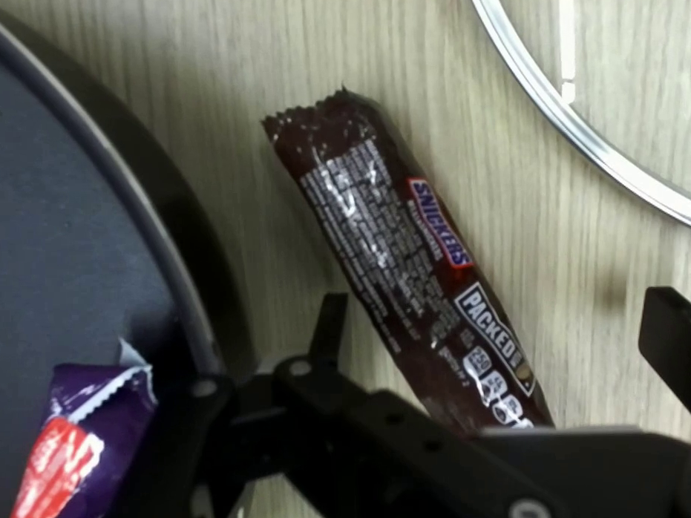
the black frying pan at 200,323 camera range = 12.7 cm
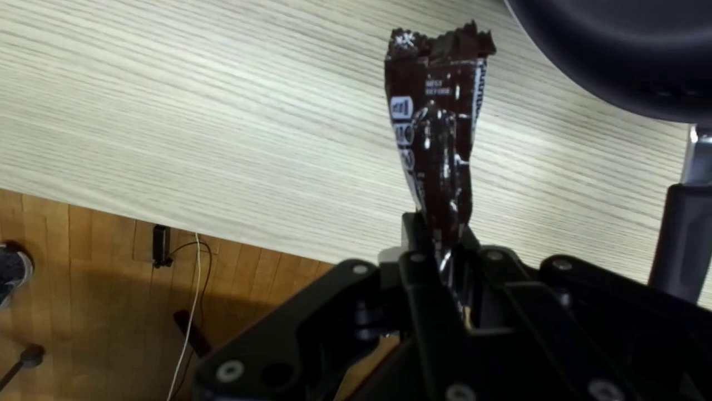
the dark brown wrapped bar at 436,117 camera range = 12.8 cm
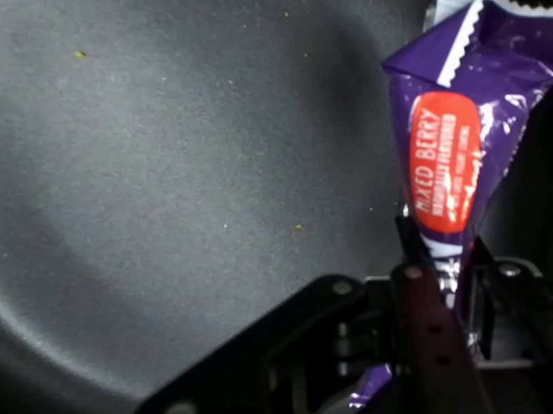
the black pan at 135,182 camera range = 21.5 cm
